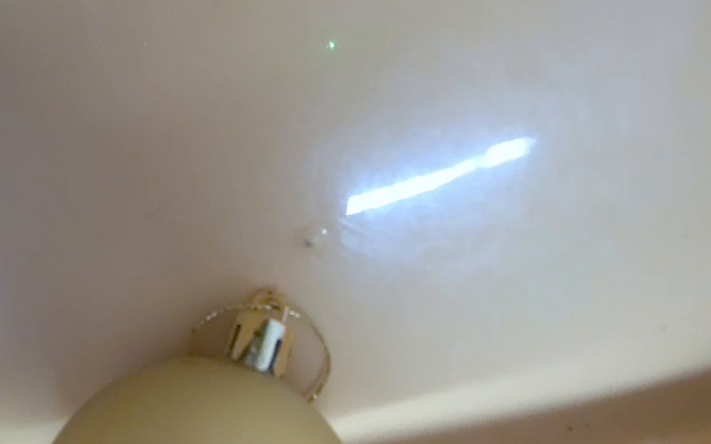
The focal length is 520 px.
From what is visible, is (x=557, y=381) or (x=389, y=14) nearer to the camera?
(x=389, y=14)

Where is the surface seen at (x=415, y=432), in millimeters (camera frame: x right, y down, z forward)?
(12, 45, 127)

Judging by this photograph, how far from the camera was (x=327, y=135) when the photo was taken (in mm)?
92

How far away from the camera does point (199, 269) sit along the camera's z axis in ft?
0.32

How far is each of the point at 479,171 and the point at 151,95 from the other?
0.06 m

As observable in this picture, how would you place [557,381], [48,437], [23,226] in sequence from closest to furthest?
1. [23,226]
2. [48,437]
3. [557,381]

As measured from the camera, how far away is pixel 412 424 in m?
0.13

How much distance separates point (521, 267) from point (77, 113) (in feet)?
0.28

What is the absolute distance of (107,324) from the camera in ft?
0.31

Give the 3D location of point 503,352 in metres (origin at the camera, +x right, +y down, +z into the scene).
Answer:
(0.029, 0.026, 0.122)

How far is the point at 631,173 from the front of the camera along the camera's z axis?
11.0 centimetres

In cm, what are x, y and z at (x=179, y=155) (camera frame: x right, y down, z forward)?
(-3.0, -1.1, 8.6)

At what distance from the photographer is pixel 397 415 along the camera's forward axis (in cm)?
12.3

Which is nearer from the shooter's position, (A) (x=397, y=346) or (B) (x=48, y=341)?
(B) (x=48, y=341)

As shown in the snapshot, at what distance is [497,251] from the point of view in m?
0.11

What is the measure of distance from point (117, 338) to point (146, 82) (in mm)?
49

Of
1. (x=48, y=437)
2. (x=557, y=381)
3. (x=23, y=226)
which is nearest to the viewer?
(x=23, y=226)

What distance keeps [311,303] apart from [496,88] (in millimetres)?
48

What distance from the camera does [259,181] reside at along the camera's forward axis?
92mm

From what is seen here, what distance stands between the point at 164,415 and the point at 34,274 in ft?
0.14

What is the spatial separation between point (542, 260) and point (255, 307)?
5.6 centimetres

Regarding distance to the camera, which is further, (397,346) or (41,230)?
(397,346)

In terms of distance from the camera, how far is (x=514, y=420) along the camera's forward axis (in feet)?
0.43
